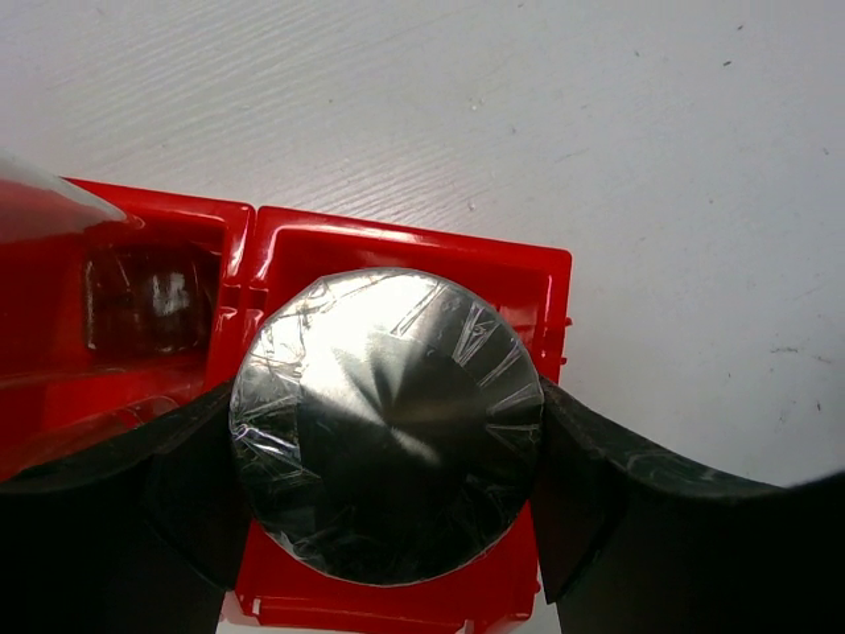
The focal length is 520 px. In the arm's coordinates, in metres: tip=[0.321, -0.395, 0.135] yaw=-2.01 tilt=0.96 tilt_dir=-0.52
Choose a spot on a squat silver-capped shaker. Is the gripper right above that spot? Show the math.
Squat silver-capped shaker: pixel (388, 422)
Going straight down, the gripper lands at: (393, 380)
Error right in the picture ≈ -0.003 m
Error up in the picture ≈ -0.007 m
Picture right, in the arm's axes = (cos(yaw), sin(yaw)) = (cos(-2.01), sin(-2.01)) = (-0.425, -0.905)
Picture up, in the arm's axes = (-sin(yaw), cos(yaw)) = (0.905, -0.425)
Move = error right × picture right + error up × picture up = -0.003 × (-0.425, -0.905) + (-0.007) × (0.905, -0.425) = (-0.005, 0.006) m
New position = tip + move = (0.321, -0.395) + (-0.005, 0.006) = (0.316, -0.389) m
Distance to move = √((-0.005)² + 0.006²) = 0.008 m
Lined up (within 0.02 m)? 0.008 < 0.02, so yes
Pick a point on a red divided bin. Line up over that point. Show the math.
Red divided bin: pixel (527, 271)
Going straight down, the gripper lands at: (393, 380)
Error right in the picture ≈ 0.054 m
Error up in the picture ≈ 0.039 m
Picture right, in the arm's axes = (cos(yaw), sin(yaw)) = (cos(-2.01), sin(-2.01)) = (-0.425, -0.905)
Picture up, in the arm's axes = (-sin(yaw), cos(yaw)) = (0.905, -0.425)
Move = error right × picture right + error up × picture up = 0.054 × (-0.425, -0.905) + 0.039 × (0.905, -0.425) = (0.012, -0.065) m
New position = tip + move = (0.321, -0.395) + (0.012, -0.065) = (0.333, -0.460) m
Distance to move = √(0.012² + (-0.065)²) = 0.066 m
Lined up before moving (within 0.02 m)? 0.066 ≥ 0.02, so no
